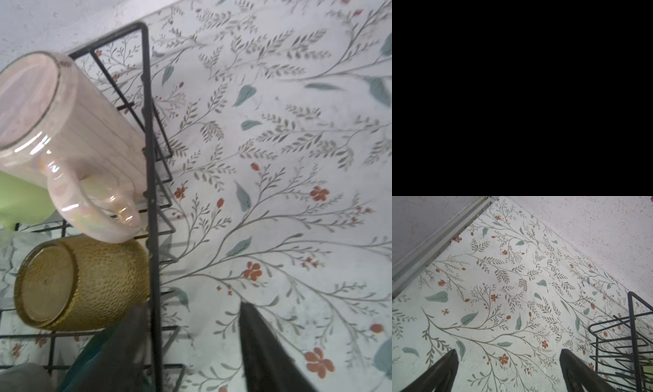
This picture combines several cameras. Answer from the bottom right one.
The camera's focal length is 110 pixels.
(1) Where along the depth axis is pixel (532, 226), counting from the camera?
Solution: Approx. 335 mm.
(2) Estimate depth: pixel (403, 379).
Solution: Approx. 126 mm.
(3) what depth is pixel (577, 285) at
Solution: Approx. 329 mm.
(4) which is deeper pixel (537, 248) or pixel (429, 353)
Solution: Pixel (537, 248).
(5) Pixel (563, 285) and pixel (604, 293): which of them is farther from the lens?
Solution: Pixel (604, 293).
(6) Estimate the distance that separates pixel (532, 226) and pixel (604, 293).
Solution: Approx. 294 mm.
